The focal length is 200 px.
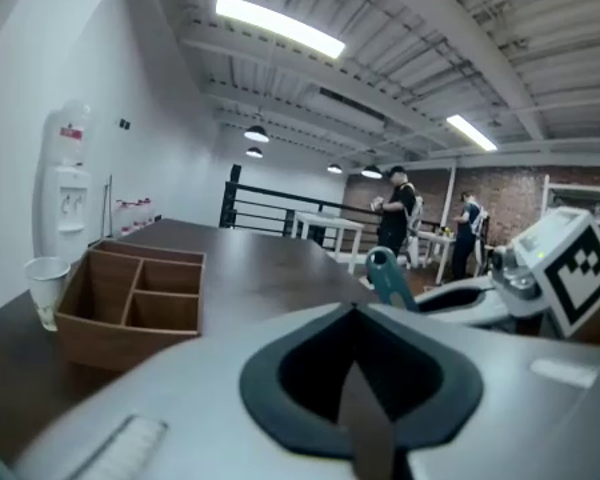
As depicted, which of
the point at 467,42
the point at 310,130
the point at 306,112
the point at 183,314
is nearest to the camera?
the point at 183,314

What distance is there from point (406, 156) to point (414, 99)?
7.675 ft

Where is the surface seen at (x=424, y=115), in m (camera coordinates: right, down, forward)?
(2.340, -2.421, 2.927)

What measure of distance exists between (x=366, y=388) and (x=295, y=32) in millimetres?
2246

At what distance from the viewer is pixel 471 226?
7.497ft

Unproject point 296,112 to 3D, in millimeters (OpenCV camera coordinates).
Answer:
(-191, -2942, 4178)

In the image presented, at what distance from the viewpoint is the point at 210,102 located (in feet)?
13.929

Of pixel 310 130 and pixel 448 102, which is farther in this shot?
pixel 310 130

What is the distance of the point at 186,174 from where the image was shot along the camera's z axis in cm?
424.3

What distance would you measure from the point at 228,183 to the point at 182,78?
6.723ft

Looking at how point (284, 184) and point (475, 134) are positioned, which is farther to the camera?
point (284, 184)

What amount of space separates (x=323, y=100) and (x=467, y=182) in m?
3.622

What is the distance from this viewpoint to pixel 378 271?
0.558 ft

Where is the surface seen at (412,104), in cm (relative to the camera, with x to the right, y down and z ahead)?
(194.0, -243.9, 272.1)

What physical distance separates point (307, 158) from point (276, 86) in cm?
238.4

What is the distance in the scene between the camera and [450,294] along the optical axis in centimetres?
16.0

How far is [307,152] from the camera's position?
5.549 m

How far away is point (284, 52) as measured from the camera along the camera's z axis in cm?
216.9

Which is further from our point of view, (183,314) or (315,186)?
(315,186)

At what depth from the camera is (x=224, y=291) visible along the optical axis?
48.0 cm

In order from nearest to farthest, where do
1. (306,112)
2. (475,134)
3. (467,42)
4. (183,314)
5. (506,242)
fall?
(183,314)
(467,42)
(475,134)
(506,242)
(306,112)

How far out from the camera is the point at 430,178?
4.302 m

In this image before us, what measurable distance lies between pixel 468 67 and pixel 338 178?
4480mm
